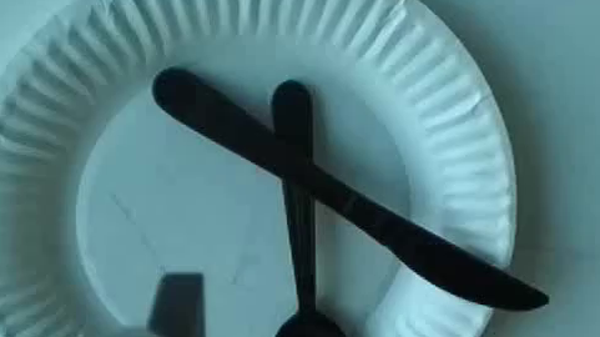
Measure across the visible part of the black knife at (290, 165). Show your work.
Actual span ≈ 18.1 cm
Edges: (154, 80), (522, 310)
Span in the image = √((522 - 154)² + (310 - 80)²) = 434 px
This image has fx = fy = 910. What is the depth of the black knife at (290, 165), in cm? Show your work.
Depth = focal length × actual span / span in the image = 910 × 18.1 / 434 = 38.0 cm
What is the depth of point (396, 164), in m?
0.38
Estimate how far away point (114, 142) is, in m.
0.37
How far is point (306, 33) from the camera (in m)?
0.36
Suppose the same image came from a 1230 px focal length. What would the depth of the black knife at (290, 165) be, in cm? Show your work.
Depth = focal length × actual span / span in the image = 1230 × 18.1 / 434 = 51.3 cm
